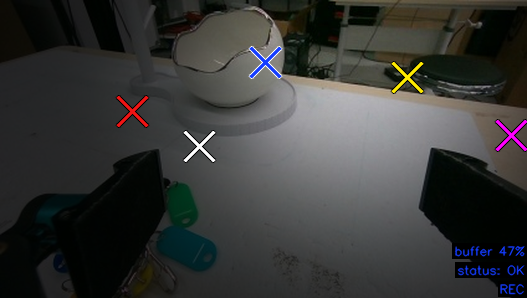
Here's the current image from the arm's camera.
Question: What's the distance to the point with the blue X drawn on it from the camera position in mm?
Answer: That's 292 mm.

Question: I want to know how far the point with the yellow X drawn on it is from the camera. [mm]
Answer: It's 1983 mm away.

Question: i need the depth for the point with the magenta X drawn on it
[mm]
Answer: About 316 mm.

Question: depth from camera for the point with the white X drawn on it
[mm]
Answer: It's 294 mm away.

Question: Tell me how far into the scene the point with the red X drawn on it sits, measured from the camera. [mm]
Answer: About 361 mm from the camera.

